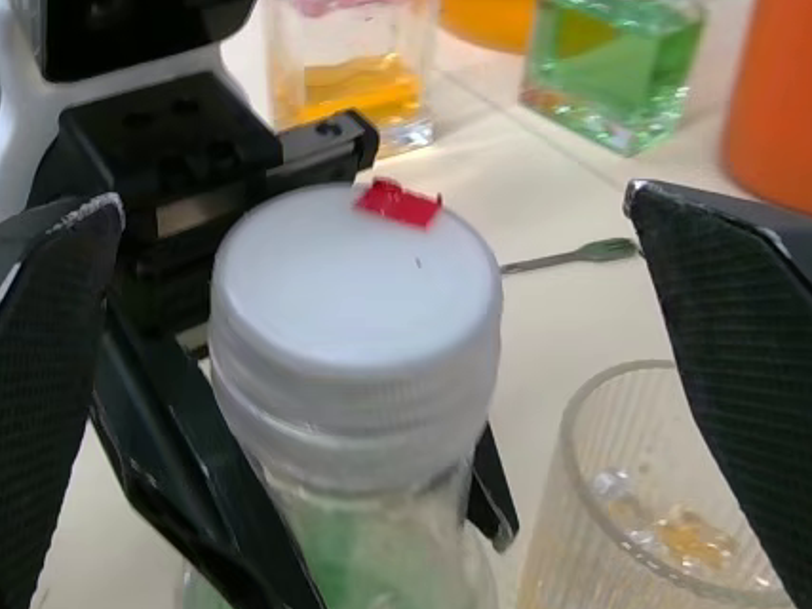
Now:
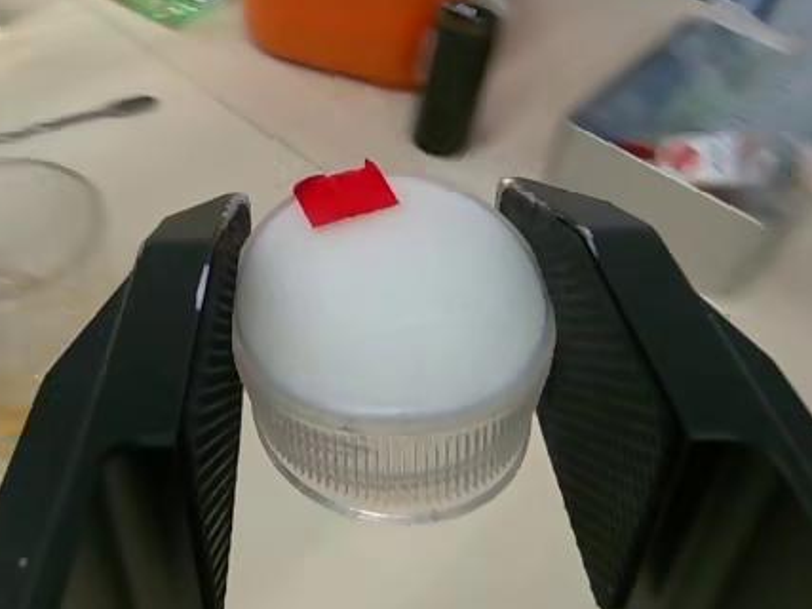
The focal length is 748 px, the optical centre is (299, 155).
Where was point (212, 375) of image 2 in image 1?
on the gripper
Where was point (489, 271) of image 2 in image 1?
moved
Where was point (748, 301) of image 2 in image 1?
out of view
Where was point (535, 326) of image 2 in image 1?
moved
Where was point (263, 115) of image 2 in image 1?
hidden
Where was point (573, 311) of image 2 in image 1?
on the gripper
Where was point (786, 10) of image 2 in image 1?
out of view
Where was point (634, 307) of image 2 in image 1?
on the gripper
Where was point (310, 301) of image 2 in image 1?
moved
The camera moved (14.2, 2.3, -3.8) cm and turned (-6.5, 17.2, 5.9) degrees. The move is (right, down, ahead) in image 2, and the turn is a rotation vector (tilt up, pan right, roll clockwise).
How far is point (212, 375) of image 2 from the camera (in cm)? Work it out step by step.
Match in image 1: it moves with the camera, so can't triangulate
Estimated depth ≈ 7.2 cm
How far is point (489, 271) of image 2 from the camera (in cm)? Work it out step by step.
Match in image 1: it moved, so can't triangulate
Estimated depth ≈ 8.2 cm
